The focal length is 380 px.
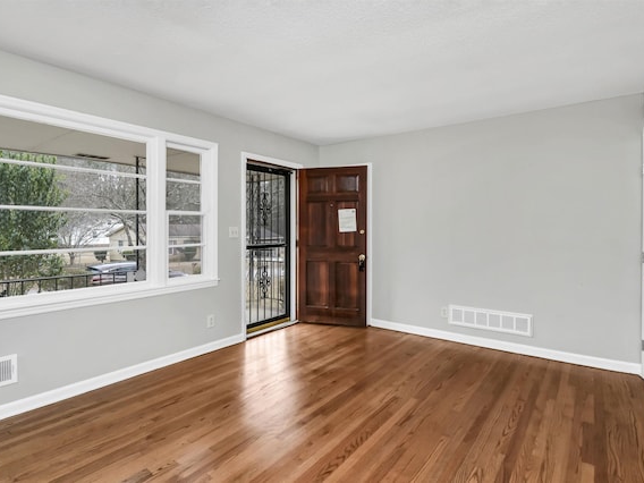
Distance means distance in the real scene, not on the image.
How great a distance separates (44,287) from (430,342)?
3834 mm

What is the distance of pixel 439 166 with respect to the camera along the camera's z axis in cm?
457

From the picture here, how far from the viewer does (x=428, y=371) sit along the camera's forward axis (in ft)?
11.5

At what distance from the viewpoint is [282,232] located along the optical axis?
17.3ft

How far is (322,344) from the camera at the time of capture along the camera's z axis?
4276 mm

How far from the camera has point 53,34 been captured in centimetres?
235

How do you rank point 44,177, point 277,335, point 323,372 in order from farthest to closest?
point 277,335 → point 323,372 → point 44,177

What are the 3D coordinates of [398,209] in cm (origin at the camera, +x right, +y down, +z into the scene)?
(99, -42, 490)

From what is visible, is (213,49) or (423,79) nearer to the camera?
(213,49)

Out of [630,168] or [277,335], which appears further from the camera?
[277,335]

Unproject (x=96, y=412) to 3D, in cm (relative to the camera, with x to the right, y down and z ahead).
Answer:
(-162, 123, 266)

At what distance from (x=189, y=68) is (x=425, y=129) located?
2.91 meters

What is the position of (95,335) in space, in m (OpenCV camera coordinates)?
(-1.86, 0.77, 3.03)

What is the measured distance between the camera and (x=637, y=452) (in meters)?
2.27

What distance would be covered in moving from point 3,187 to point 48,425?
5.58ft

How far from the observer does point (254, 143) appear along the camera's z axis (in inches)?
178

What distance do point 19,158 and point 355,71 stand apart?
2621mm

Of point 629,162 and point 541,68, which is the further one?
point 629,162

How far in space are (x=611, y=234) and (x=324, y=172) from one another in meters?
3.20

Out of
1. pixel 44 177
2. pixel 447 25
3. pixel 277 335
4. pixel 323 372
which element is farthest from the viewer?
pixel 277 335

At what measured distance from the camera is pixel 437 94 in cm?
347

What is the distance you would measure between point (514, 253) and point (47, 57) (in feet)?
14.8

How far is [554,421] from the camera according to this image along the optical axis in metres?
2.63
